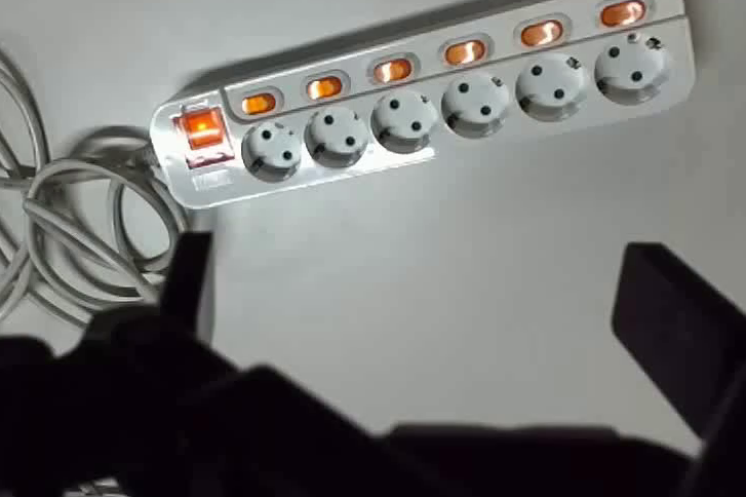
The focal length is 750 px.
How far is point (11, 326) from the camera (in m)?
0.60
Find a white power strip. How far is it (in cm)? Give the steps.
Pixel: (518, 74)
Opposite edges: (157, 154), (689, 34)
Apparent span = sqrt((689 - 157)^2 + (154 - 34)^2) = 545 px
Real span: about 31.5 cm
Depth = focal length * real span / apparent span = 750 * 31.5 / 545 = 43.3 cm
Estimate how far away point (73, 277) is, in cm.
56.7
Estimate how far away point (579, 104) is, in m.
0.43
